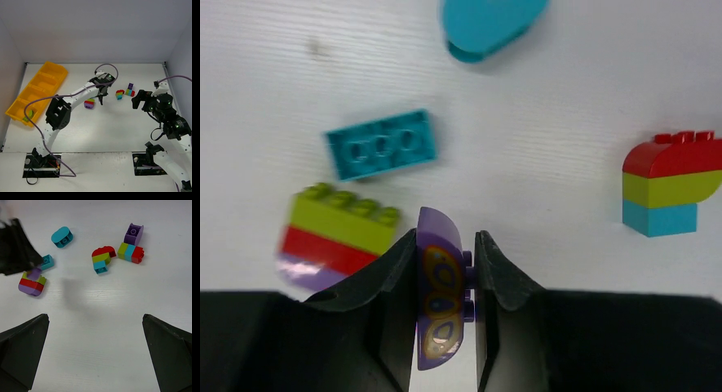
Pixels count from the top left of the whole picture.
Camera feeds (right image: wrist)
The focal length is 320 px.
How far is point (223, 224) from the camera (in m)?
0.220
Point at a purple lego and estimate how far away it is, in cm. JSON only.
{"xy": [439, 306], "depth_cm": 12.5}
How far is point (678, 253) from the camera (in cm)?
23.4
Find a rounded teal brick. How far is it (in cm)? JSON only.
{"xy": [486, 25], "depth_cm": 16.9}
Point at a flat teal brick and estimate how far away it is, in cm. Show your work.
Pixel: (381, 144)
Opposite edges: (333, 158), (434, 133)
Apparent span = sqrt((434 - 333)^2 + (158 - 133)^2) = 104 px
Physical span ≈ 6.3 cm
Distance = focal length * physical span / apparent span = 320 * 6.3 / 104 = 19.4 cm
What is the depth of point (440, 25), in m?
0.196
